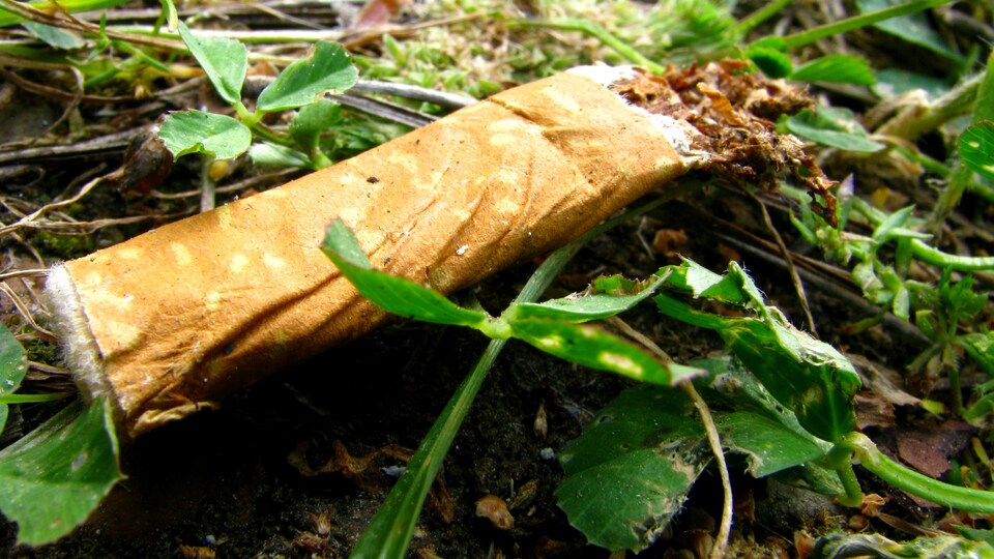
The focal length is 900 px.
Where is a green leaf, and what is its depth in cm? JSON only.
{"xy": [660, 462], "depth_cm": 3.5}
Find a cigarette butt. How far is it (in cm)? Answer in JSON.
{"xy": [392, 207], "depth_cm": 3.6}
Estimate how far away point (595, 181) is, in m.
0.039
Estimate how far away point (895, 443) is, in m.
0.041
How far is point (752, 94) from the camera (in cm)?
4.4
